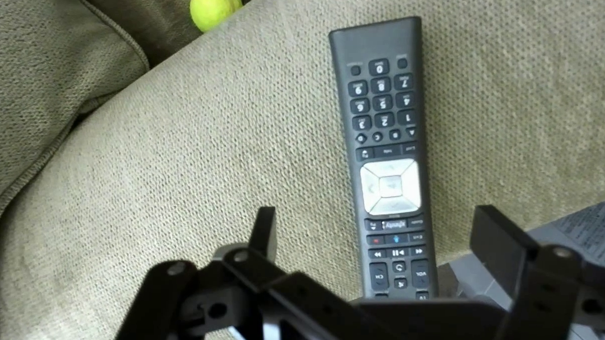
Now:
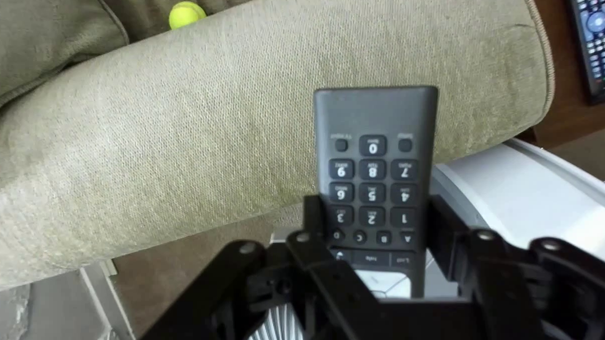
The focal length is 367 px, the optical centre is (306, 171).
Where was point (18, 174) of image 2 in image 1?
[50, 305]
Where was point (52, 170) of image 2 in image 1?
[91, 294]
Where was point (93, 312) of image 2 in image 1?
hidden
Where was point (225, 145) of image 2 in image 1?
[335, 224]
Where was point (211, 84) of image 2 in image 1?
[293, 129]
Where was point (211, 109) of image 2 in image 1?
[302, 172]
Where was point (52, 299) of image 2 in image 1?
hidden
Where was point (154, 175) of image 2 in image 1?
hidden
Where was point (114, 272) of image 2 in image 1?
hidden
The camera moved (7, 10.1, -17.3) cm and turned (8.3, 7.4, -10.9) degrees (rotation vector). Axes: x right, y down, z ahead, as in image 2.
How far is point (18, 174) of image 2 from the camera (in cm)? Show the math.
In image 1: (50, 305)
Lens distortion: small
Without the rotation = (50, 305) rotated by (-8.3, -7.4, 10.9) degrees = (-79, 322)
Parallax in y = 322 - 174 = 148 px
Pixels from centre = 322 - 171 = 151 px
Depth = (focal length × move down - pixels from centre × move ahead) / parallax = (367 × 10.1 - 151 × (-17.3)) / 148 = (3706.7 - (-2612.3)) / 148 = 6319 / 148 = 42.7 cm
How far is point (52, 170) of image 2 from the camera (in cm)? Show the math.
In image 1: (91, 294)
Lens distortion: small
Without the rotation = (91, 294) rotated by (-8.3, -7.4, 10.9) degrees = (-22, 316)
Parallax in y = 316 - 170 = 146 px
Pixels from centre = 316 - 171 = 145 px
Depth = (focal length × move down - pixels from centre × move ahead) / parallax = (367 × 10.1 - 145 × (-17.3)) / 146 = (3706.7 - (-2508.5)) / 146 = 6215.2 / 146 = 42.6 cm
